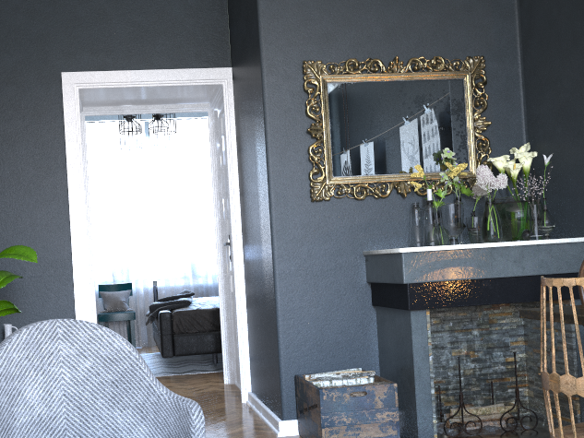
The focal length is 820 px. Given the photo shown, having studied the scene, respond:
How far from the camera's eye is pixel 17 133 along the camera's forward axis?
530 centimetres

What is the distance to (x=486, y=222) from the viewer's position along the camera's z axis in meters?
4.37

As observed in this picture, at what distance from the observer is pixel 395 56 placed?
4608mm

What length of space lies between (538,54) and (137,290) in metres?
6.35

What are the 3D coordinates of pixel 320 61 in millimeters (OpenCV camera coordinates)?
(152, -860, 4538)

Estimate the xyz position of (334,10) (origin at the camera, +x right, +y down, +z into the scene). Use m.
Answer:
(0.23, -1.15, 4.60)

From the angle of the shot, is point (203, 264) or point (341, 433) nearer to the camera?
point (341, 433)

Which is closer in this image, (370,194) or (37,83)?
(370,194)

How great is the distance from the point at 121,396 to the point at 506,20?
11.3 feet

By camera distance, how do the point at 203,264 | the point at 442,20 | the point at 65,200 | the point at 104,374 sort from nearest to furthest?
1. the point at 104,374
2. the point at 442,20
3. the point at 65,200
4. the point at 203,264

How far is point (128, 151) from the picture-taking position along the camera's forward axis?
32.5 ft

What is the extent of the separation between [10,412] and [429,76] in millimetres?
3203

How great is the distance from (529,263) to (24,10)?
11.7 ft

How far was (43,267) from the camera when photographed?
5.28m

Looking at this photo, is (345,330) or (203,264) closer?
(345,330)

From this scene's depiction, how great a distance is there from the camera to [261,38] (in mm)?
4508

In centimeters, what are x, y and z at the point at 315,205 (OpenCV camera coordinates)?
(12, -7, 451)

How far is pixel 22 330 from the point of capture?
226 centimetres

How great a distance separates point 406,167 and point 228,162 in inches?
56.6

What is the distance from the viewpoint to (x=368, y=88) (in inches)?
181

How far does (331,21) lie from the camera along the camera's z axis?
4.60 m

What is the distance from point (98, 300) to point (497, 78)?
631cm

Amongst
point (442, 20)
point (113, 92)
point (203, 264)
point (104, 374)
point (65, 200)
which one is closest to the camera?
point (104, 374)
